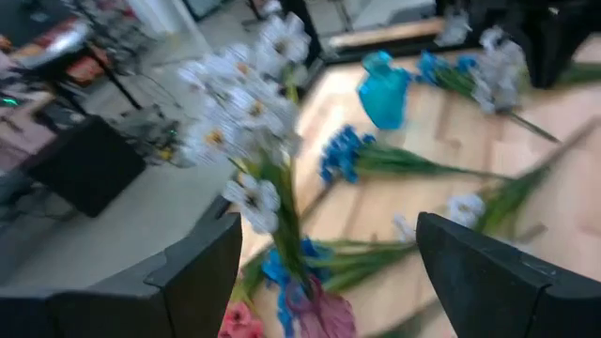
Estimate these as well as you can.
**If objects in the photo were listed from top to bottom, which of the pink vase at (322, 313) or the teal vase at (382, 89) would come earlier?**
the teal vase

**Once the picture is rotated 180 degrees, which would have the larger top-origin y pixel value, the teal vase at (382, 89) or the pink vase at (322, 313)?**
the teal vase

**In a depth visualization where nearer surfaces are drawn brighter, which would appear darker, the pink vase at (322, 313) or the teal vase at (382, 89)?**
the teal vase

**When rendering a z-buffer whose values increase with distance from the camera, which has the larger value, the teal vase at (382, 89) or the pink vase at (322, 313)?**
the teal vase

